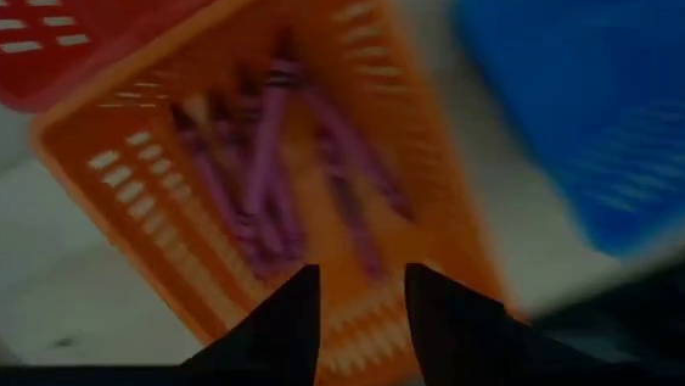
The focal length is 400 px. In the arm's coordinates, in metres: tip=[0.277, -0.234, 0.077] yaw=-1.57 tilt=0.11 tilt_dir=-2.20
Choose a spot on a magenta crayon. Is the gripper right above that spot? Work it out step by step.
Magenta crayon: pixel (332, 160)
Going straight down, the gripper lands at: (338, 182)
Offset right in the picture ≈ -0.003 m
Offset up in the picture ≈ 0.011 m
Picture right, in the arm's axes = (cos(yaw), sin(yaw)) = (cos(-1.57), sin(-1.57)) = (0.001, -1.000)
Picture up, in the arm's axes = (-sin(yaw), cos(yaw)) = (1.000, 0.001)
Move = offset right × picture right + offset up × picture up = -0.003 × (0.001, -1.000) + 0.011 × (1.000, 0.001) = (0.011, 0.003) m
Target = tip + move = (0.277, -0.234) + (0.011, 0.003) = (0.288, -0.231) m
Distance to move = √(0.011² + 0.003²) = 0.011 m
Lined up (within 0.02 m)? 0.011 < 0.02, so yes
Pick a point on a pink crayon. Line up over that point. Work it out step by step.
Pink crayon: pixel (195, 144)
Going straight down, the gripper lands at: (338, 182)
Offset right in the picture ≈ -0.062 m
Offset up in the picture ≈ 0.021 m
Picture right, in the arm's axes = (cos(yaw), sin(yaw)) = (cos(-1.57), sin(-1.57)) = (0.001, -1.000)
Picture up, in the arm's axes = (-sin(yaw), cos(yaw)) = (1.000, 0.001)
Move = offset right × picture right + offset up × picture up = -0.062 × (0.001, -1.000) + 0.021 × (1.000, 0.001) = (0.021, 0.062) m
Target = tip + move = (0.277, -0.234) + (0.021, 0.062) = (0.298, -0.172) m
Distance to move = √(0.021² + 0.062²) = 0.065 m
Lined up before moving (within 0.02 m)? 0.065 ≥ 0.02, so no
